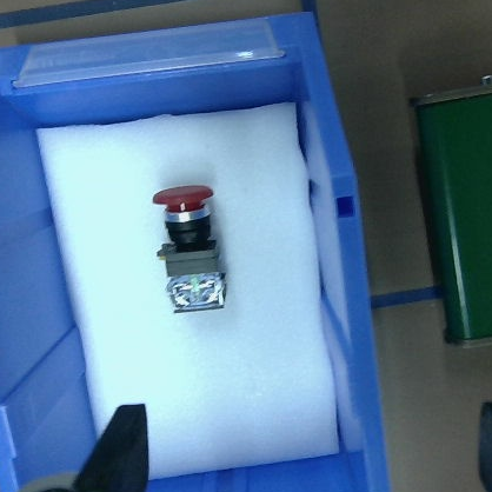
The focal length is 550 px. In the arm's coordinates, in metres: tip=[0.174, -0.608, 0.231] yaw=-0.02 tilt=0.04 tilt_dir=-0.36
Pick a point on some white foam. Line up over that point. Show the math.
White foam: pixel (232, 381)
Where the gripper would land: (285, 263)
Error right in the picture ≈ -0.039 m
Error up in the picture ≈ -0.085 m
Picture right, in the arm's axes = (cos(yaw), sin(yaw)) = (cos(-0.02), sin(-0.02)) = (1.000, -0.020)
Picture up, in the arm's axes = (-sin(yaw), cos(yaw)) = (0.020, 1.000)
Move = error right × picture right + error up × picture up = -0.039 × (1.000, -0.020) + (-0.085) × (0.020, 1.000) = (-0.041, -0.084) m
New position = tip + move = (0.174, -0.608) + (-0.041, -0.084) = (0.133, -0.692) m
Distance to move = √((-0.041)² + (-0.084)²) = 0.093 m
Lined up before moving (within 0.02 m)? 0.093 ≥ 0.02, so no
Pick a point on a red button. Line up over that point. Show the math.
Red button: pixel (185, 198)
Where the gripper would land: (285, 263)
Error right in the picture ≈ -0.062 m
Error up in the picture ≈ 0.049 m
Picture right, in the arm's axes = (cos(yaw), sin(yaw)) = (cos(-0.02), sin(-0.02)) = (1.000, -0.020)
Picture up, in the arm's axes = (-sin(yaw), cos(yaw)) = (0.020, 1.000)
Move = error right × picture right + error up × picture up = -0.062 × (1.000, -0.020) + 0.049 × (0.020, 1.000) = (-0.061, 0.050) m
New position = tip + move = (0.174, -0.608) + (-0.061, 0.050) = (0.113, -0.558) m
Distance to move = √((-0.061)² + 0.050²) = 0.079 m
Lined up before moving (within 0.02 m)? 0.079 ≥ 0.02, so no
